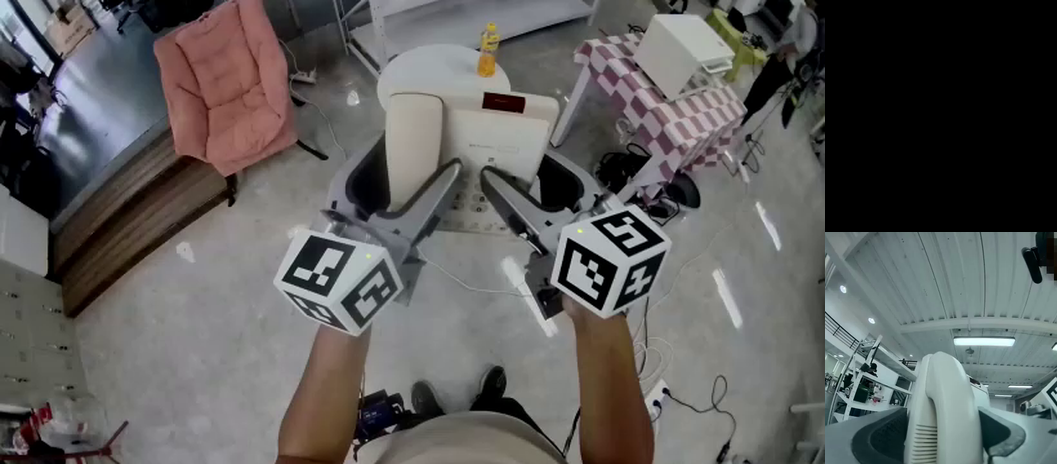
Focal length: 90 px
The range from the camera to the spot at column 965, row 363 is 3.26 meters.
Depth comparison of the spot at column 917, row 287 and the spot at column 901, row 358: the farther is the spot at column 901, row 358.
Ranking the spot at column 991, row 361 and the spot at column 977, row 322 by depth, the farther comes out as the spot at column 991, row 361.
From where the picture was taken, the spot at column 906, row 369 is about 1.76 meters away.
